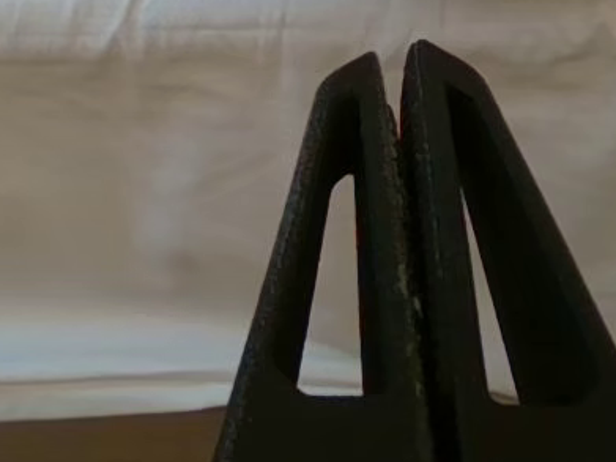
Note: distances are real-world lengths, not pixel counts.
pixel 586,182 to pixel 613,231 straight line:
3.1 centimetres
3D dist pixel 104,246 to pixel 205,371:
8.4 centimetres
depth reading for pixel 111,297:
52.6 centimetres
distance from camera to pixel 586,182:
41.5 centimetres
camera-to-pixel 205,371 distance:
52.9 centimetres
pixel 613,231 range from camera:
43.3 centimetres
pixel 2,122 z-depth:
44.4 centimetres
